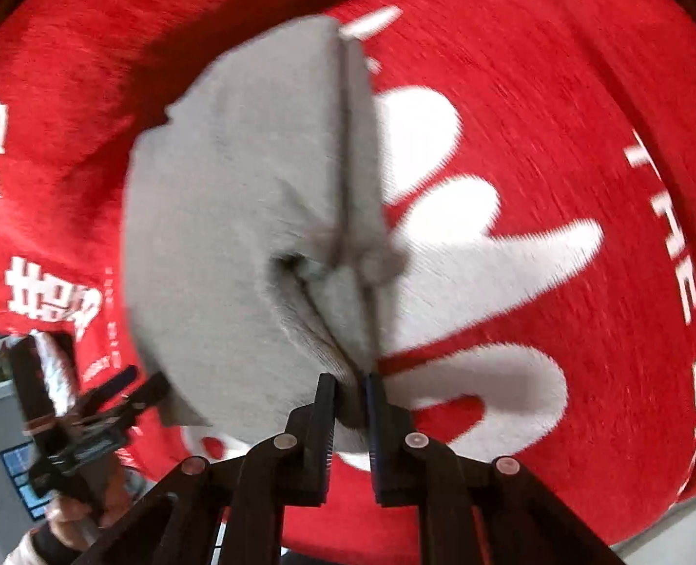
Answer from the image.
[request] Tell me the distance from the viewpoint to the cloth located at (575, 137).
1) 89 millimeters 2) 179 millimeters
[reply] 1
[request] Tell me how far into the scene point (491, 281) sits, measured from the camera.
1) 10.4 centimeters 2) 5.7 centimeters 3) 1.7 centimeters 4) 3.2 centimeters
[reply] 1
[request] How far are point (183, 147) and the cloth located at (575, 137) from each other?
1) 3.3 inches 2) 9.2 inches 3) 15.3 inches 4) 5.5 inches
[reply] 2
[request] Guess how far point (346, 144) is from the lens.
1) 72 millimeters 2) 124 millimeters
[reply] 2
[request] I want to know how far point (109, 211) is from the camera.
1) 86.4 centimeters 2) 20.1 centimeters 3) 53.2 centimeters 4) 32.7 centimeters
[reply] 4
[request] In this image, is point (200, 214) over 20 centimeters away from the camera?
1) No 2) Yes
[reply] 1
